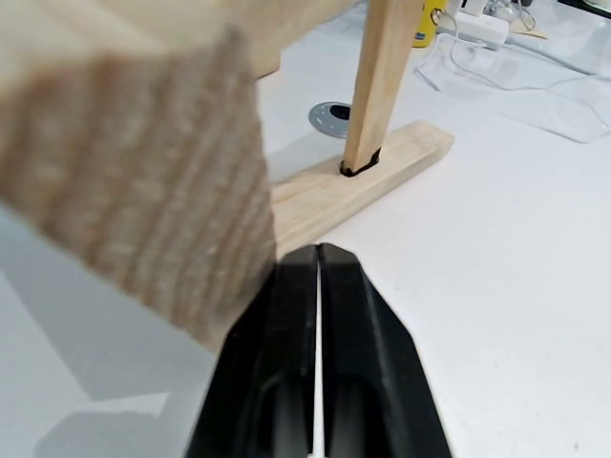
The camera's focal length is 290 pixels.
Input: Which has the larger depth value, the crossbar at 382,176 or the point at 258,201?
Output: the crossbar at 382,176
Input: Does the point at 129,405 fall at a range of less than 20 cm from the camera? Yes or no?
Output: yes
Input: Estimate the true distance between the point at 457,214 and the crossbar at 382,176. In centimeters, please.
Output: roughly 6.3 cm
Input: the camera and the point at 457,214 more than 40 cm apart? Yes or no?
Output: no
